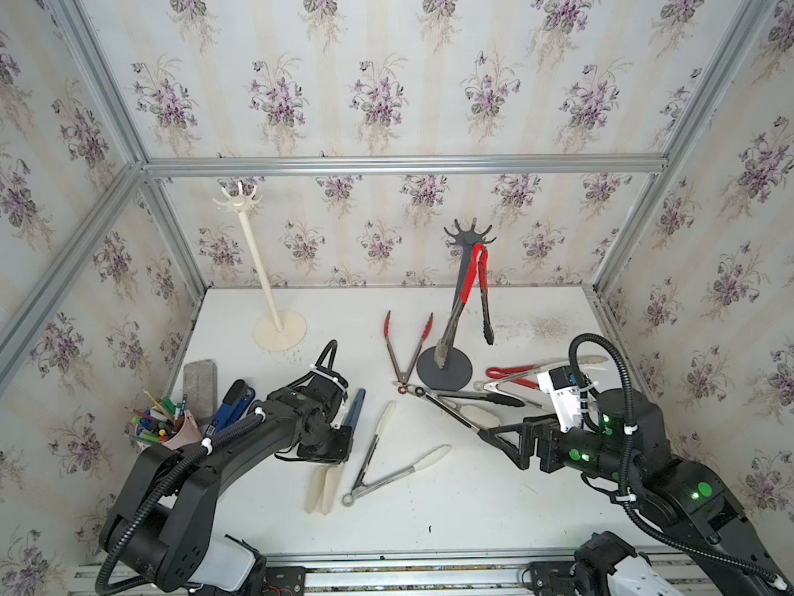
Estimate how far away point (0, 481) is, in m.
0.628
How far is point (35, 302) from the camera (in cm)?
66.0
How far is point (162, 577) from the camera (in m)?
0.415
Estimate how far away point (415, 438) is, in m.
0.929
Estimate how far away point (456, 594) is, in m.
0.752
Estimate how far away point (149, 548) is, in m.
0.428
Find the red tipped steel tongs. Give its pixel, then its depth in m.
(402, 375), 1.025 m
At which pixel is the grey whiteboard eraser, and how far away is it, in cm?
(199, 378), 99.6 cm
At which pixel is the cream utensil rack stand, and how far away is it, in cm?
(276, 330), 112.1 cm
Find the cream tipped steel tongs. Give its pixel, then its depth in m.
(359, 487), 0.845 m
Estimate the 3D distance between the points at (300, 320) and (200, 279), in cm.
33.2
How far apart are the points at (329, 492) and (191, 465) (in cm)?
41.2
